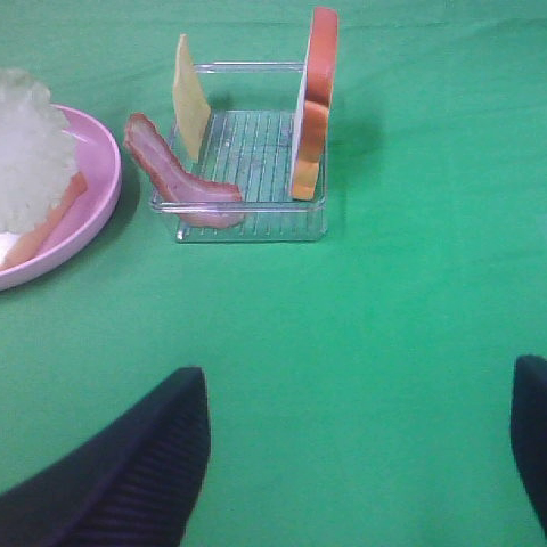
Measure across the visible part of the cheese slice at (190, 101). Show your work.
True span: about 9.7 cm
Opposite edges: (179, 37), (199, 149)
Apparent span = sqrt((199 - 179)^2 + (149 - 37)^2) = 114 px
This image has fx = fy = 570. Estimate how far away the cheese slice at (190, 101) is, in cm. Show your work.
Depth = focal length * true span / apparent span = 570 * 9.7 / 114 = 48.5 cm
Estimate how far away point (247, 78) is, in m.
0.609
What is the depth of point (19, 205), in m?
0.442
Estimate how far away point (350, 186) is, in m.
0.507
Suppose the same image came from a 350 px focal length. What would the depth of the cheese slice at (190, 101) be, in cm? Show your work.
Depth = focal length * true span / apparent span = 350 * 9.7 / 114 = 29.8 cm
